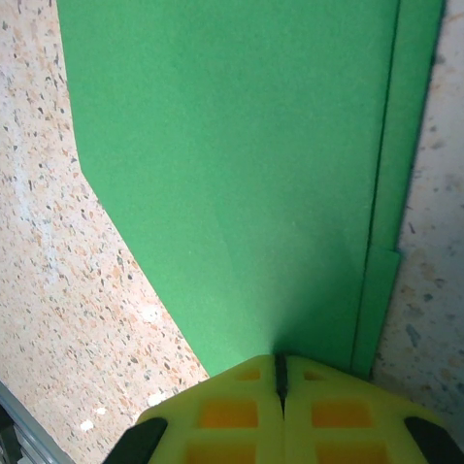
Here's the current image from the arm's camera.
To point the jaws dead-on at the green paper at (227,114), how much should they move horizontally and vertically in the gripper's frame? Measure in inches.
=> Go 0.5 in to the left and 2.4 in up.
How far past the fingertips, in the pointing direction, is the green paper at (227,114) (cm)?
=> About 1.1 cm.
